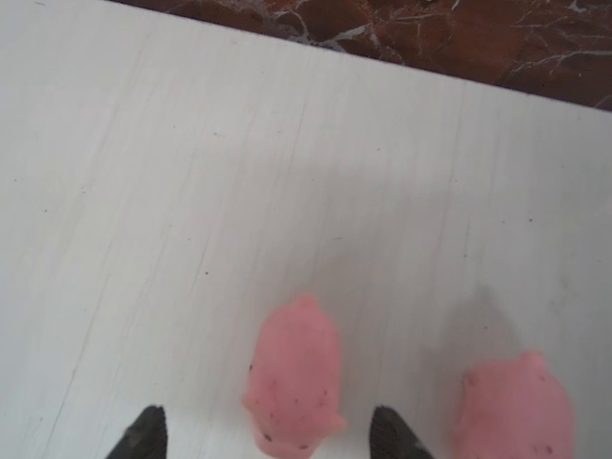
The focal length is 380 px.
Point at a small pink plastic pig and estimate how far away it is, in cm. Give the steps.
Pixel: (290, 400)
Edge pixels: (248, 382), (340, 375)
Apparent span = √((340 − 248)² + (382 − 375)²) = 92 px
Actual span ≈ 3.0 cm
Distance = focal length × actual span ÷ apparent span = 380 × 3.0 ÷ 92 = 12.4 cm
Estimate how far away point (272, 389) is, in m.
0.118
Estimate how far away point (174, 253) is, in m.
0.157
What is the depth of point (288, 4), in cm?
27.0
